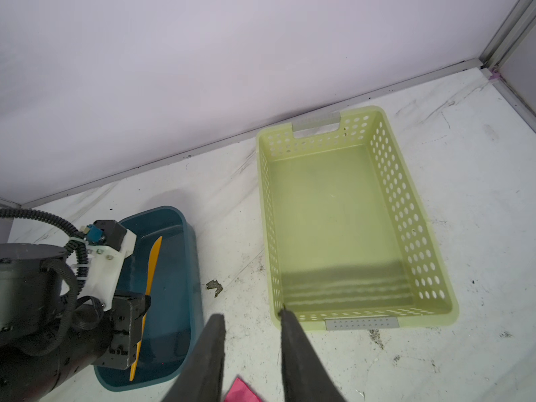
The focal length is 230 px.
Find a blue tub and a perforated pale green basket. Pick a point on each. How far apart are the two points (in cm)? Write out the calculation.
Blue tub: at (174, 327), depth ≈ 38.4 cm
Perforated pale green basket: at (357, 272), depth ≈ 35.3 cm
Difference across the image ≈ 31.1 cm
Depth difference = 38.4 - 35.3 = 3.1 cm
Straight-line distance = sqrt(difference across the image^2 + depth difference^2) = sqrt(31.1^2 + 3.1^2) = 31.3 cm
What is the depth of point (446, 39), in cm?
42.6
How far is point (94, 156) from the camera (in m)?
0.520
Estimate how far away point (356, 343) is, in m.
0.322
